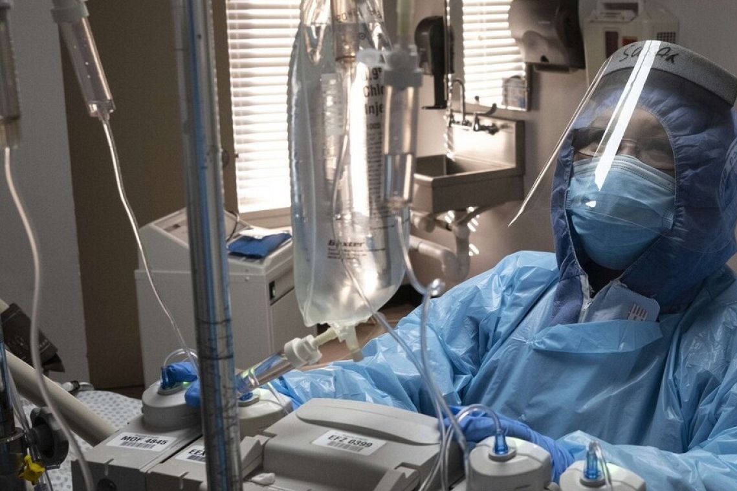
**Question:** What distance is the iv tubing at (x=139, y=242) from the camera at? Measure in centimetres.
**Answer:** 134.5

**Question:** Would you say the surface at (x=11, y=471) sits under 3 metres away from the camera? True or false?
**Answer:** True

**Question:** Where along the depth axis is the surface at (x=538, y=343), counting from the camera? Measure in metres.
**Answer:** 1.843

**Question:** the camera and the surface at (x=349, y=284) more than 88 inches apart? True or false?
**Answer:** False

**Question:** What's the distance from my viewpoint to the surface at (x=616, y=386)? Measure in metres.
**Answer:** 1.799

